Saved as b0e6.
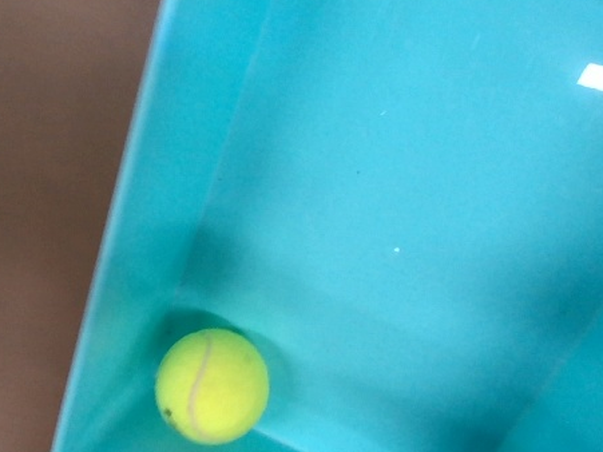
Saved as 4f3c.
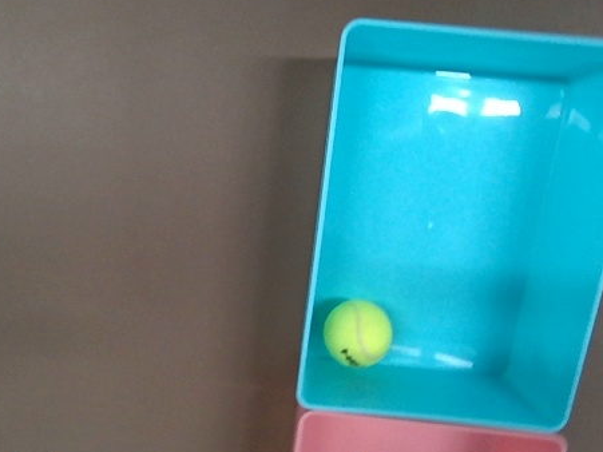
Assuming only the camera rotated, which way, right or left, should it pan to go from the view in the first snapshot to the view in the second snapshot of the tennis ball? left
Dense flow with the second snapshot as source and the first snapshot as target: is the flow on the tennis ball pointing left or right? left
